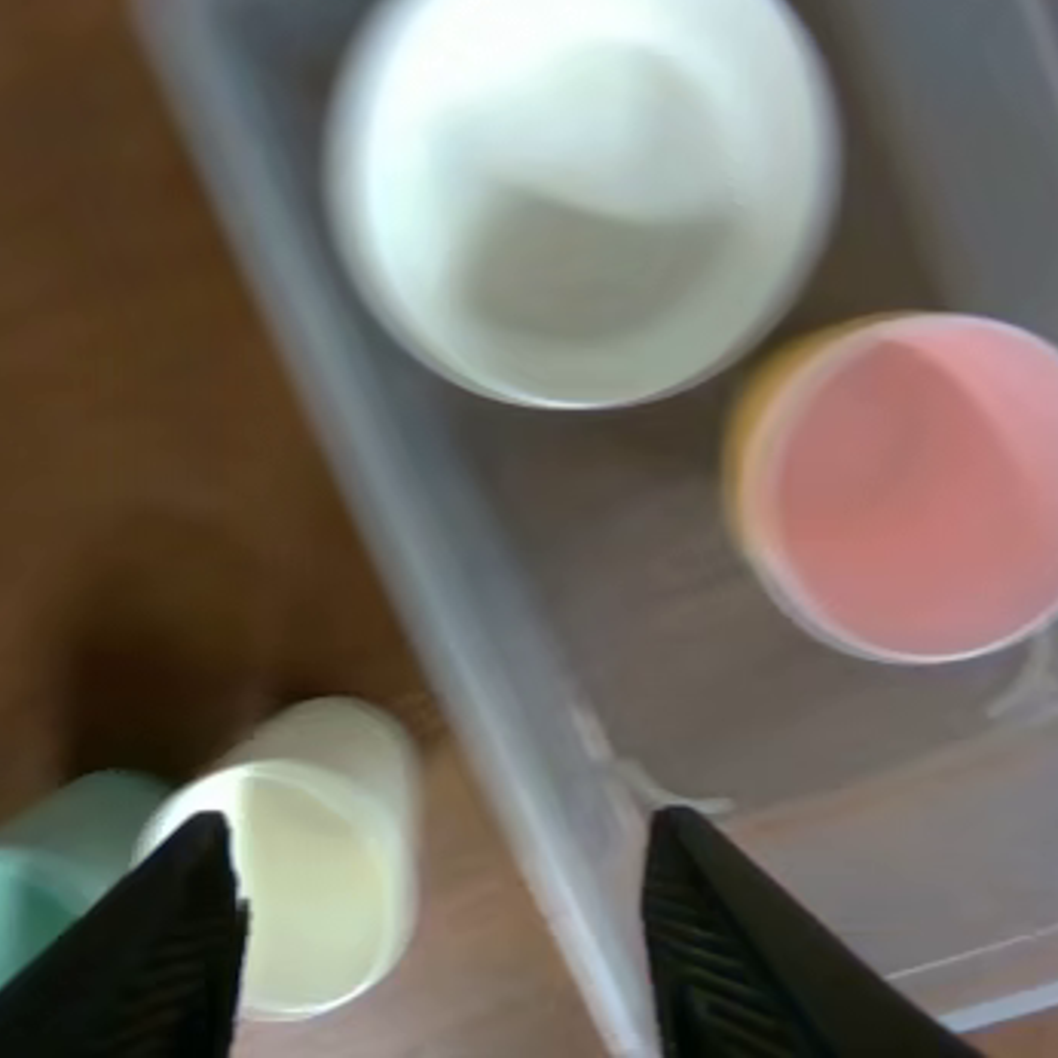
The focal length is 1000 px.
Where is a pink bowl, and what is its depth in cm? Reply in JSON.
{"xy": [928, 481], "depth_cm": 22.4}
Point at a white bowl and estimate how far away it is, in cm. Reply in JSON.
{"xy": [582, 129], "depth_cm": 28.5}
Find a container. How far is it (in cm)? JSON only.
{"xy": [1056, 811], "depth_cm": 33.2}
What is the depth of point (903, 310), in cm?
31.2
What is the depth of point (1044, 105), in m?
0.297
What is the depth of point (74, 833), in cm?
31.9
